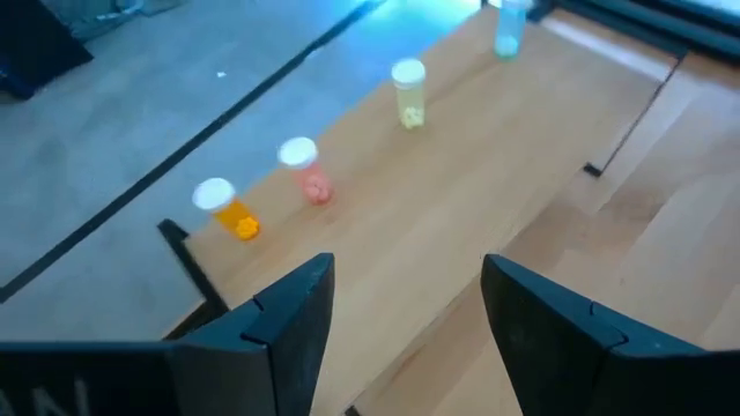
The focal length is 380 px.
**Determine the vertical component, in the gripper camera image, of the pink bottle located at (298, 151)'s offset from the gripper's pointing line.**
0.3 cm up

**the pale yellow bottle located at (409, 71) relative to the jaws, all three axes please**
1.9 cm to the right, 6.0 cm up and 22.4 cm forward

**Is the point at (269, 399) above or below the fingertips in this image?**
below

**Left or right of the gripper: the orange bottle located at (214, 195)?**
left

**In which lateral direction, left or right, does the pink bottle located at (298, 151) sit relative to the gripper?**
left

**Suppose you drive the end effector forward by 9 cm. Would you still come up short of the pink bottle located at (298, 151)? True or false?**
true

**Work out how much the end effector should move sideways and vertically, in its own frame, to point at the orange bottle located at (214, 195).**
12.6 cm to the left and 2.6 cm down

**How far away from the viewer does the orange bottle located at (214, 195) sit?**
27.1 cm

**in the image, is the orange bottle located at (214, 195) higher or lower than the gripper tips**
higher

